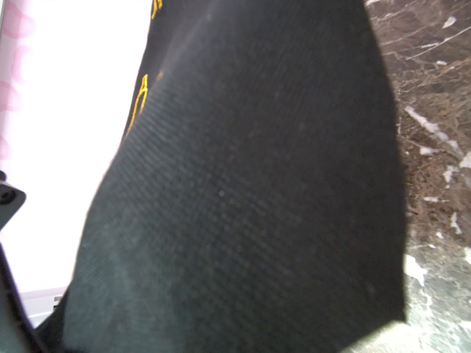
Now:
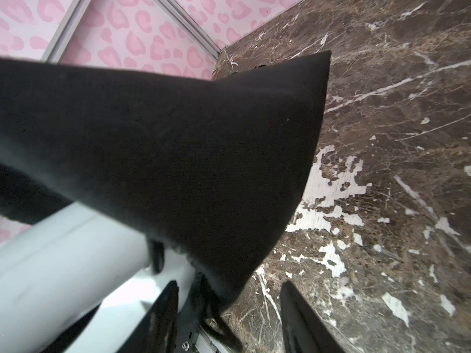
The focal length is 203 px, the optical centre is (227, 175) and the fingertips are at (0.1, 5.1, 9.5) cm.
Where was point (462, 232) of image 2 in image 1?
out of view
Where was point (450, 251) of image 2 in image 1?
out of view
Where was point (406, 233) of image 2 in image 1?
[422, 177]
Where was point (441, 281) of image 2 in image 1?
[466, 231]
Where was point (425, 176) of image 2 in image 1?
[448, 101]
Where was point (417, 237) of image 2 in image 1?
[435, 182]
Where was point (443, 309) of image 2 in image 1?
[468, 263]
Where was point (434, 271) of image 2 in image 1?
[457, 220]
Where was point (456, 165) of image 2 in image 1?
out of view
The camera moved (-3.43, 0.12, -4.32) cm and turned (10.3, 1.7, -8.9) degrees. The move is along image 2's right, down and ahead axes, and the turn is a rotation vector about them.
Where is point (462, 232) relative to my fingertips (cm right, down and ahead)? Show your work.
Same point in image 1: out of view, so can't triangulate
Estimated depth ≈ 19.0 cm
Right of the camera ≈ 22.1 cm
Down from the camera ≈ 5.0 cm
Offset = (right, down, depth) − fingertips = (22.1, 5.0, 19.0) − (0.1, 5.1, 9.5) = (22.0, -0.1, 9.5) cm
Between the fingers? no
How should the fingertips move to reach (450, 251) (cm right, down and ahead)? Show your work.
Same point in image 1: out of view, so can't triangulate
Estimated depth ≈ 19.2 cm
Right of the camera ≈ 21.1 cm
Down from the camera ≈ 6.7 cm
Offset = (right, down, depth) − fingertips = (21.1, 6.7, 19.2) − (0.1, 5.1, 9.5) = (21.0, 1.6, 9.7) cm
Between the fingers? no
